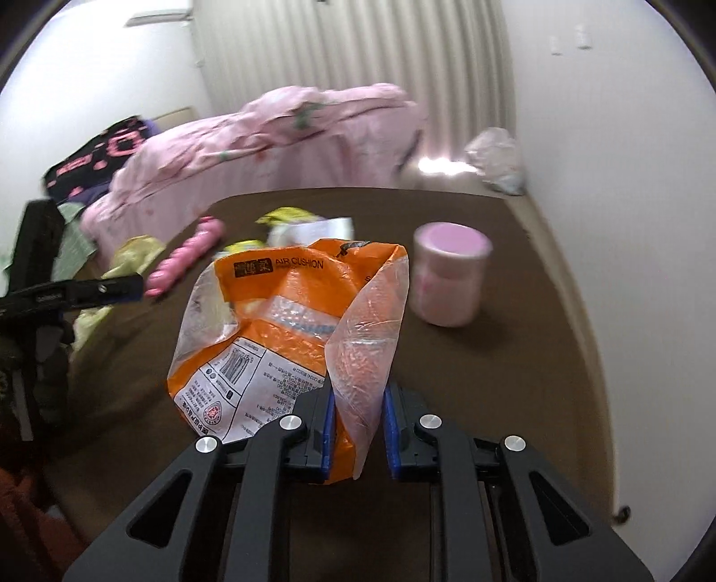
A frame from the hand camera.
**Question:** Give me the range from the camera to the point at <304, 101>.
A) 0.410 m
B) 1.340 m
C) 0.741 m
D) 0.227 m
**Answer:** A) 0.410 m

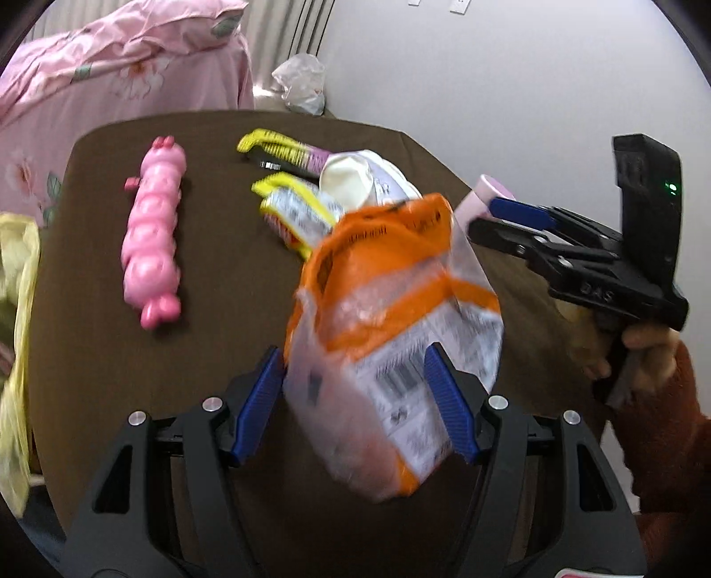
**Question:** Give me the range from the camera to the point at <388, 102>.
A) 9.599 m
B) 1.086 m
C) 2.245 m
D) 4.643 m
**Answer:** B) 1.086 m

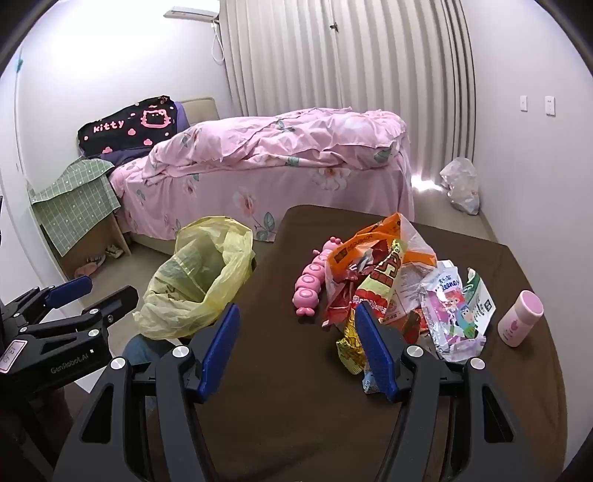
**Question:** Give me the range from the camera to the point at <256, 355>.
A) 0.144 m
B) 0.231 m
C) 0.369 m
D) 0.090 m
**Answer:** B) 0.231 m

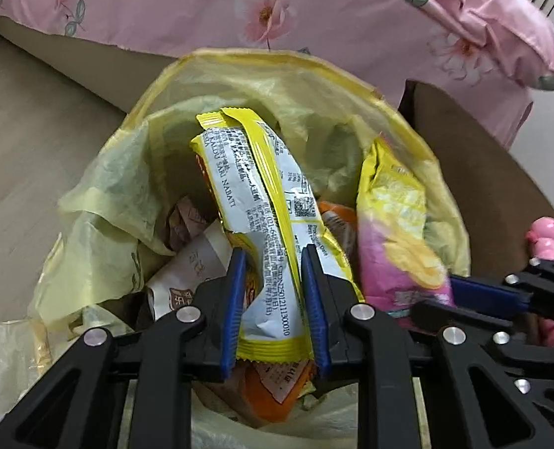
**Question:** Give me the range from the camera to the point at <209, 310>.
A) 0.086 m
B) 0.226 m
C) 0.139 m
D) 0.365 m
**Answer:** A) 0.086 m

